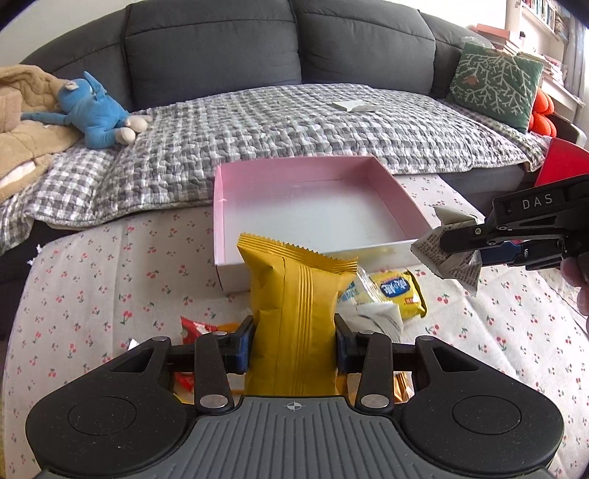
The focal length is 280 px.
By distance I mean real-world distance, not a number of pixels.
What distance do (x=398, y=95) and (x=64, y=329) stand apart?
1.083 metres

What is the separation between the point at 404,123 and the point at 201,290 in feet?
1.666

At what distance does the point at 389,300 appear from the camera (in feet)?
0.840

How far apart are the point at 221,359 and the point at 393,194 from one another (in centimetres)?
36.6

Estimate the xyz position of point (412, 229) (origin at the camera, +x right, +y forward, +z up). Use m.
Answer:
(0.156, 0.342, 0.034)

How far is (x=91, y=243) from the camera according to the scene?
0.345m

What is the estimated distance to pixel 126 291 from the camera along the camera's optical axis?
28.9 centimetres

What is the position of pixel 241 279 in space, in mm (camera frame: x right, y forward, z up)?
(-55, 275, -25)

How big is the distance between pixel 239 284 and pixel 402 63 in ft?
3.395

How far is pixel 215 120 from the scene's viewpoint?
0.541 meters

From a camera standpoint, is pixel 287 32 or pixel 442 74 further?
pixel 442 74

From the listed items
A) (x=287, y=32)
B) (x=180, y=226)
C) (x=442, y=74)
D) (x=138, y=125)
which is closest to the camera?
(x=180, y=226)

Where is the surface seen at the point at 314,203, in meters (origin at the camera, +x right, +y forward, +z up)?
(0.028, 0.397, 0.075)

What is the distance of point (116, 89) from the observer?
0.611m

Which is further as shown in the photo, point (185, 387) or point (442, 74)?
point (442, 74)

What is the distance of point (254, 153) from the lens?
16.83 inches

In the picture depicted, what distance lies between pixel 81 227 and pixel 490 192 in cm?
97.6

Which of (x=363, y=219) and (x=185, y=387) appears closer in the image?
(x=185, y=387)

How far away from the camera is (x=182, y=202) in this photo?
1.285 ft

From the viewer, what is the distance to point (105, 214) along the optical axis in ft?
1.193

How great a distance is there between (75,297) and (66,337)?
0.062 meters

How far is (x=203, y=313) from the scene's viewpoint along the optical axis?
10.93 inches

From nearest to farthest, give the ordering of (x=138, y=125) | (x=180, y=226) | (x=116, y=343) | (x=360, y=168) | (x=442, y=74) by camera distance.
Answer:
(x=116, y=343), (x=180, y=226), (x=360, y=168), (x=138, y=125), (x=442, y=74)
